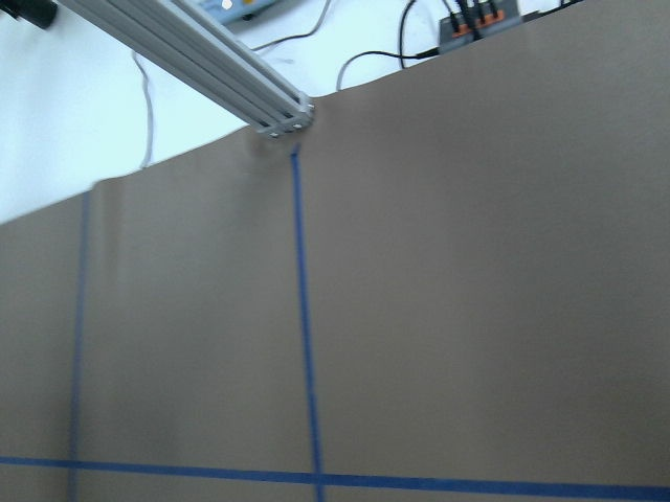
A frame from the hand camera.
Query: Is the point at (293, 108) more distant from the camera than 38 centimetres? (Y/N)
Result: Y
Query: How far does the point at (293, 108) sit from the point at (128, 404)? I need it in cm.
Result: Taking depth into account, the point at (128, 404) and the point at (293, 108) are 42.6 centimetres apart.
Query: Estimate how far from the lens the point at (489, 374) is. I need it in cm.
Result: The scene depth at the point at (489, 374) is 40.3 centimetres.
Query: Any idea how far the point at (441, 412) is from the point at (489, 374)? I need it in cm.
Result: The direct distance between the point at (441, 412) and the point at (489, 374) works out to 5.4 centimetres.
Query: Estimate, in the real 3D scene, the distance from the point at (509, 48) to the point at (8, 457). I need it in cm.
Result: distance from the point at (509, 48) to the point at (8, 457) is roughly 88.1 centimetres
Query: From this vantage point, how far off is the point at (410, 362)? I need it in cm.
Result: In this image, the depth of the point at (410, 362) is roughly 43.9 centimetres.
